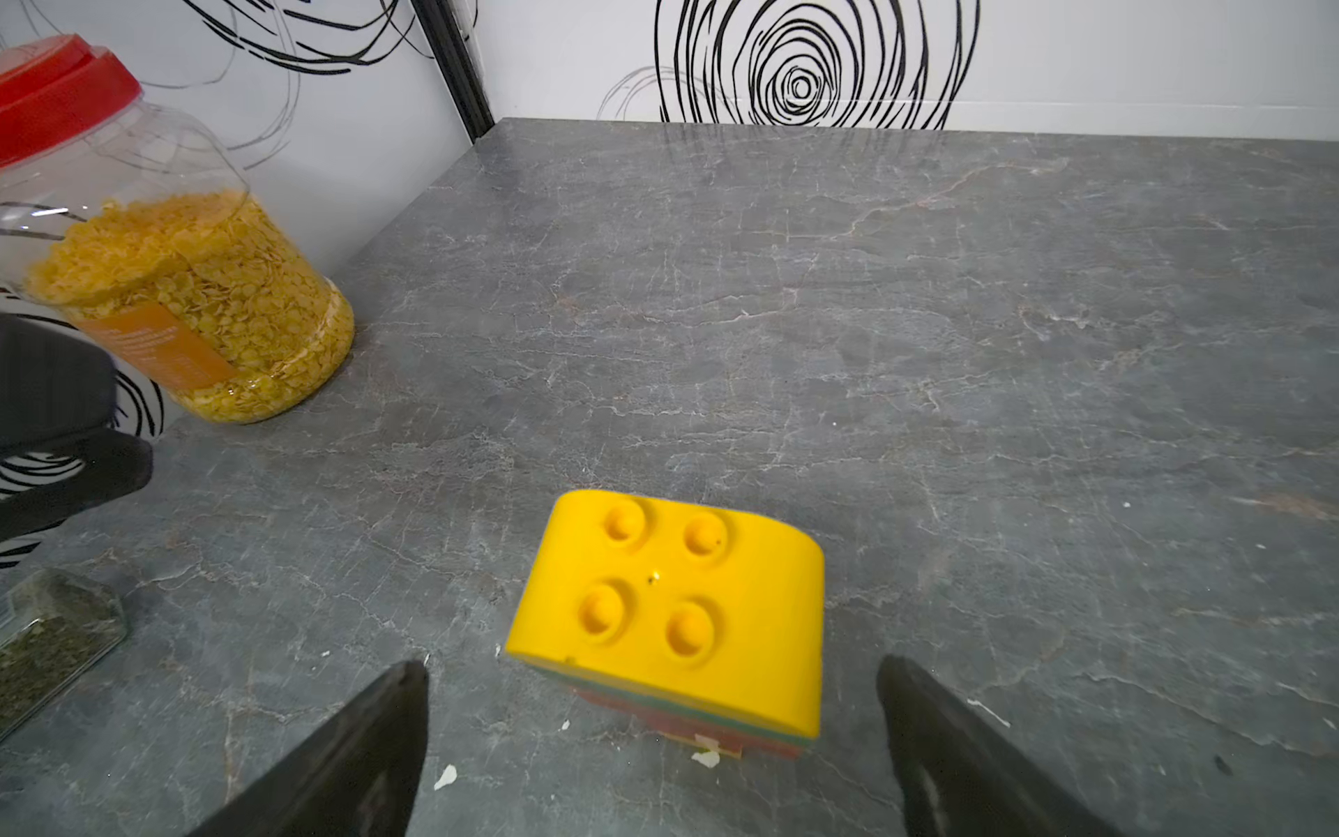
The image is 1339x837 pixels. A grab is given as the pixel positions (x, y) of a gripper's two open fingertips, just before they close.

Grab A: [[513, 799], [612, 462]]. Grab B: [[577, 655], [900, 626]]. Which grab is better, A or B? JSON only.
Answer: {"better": "A", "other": "finger_hits_object"}

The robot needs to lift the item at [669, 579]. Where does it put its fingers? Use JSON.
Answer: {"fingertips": [[522, 564], [881, 642]]}

